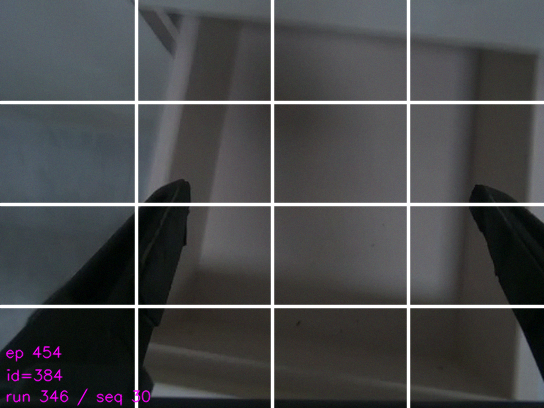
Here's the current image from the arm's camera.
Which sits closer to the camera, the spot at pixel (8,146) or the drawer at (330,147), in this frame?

drawer at (330,147)

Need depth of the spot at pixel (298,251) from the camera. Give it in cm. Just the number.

46.5

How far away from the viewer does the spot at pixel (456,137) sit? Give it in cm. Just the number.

45.1

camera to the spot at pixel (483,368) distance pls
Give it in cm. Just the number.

35.3

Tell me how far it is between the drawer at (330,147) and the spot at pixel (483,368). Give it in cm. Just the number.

29.7

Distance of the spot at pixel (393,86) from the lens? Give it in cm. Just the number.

46.3

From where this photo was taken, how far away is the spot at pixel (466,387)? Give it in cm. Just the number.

31.8

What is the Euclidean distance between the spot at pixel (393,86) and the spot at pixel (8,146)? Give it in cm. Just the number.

91.3

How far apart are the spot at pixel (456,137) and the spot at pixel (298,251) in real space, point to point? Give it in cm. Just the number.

24.6

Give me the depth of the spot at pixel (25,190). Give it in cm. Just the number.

91.9

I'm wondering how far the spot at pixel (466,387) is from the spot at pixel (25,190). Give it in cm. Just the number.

98.0

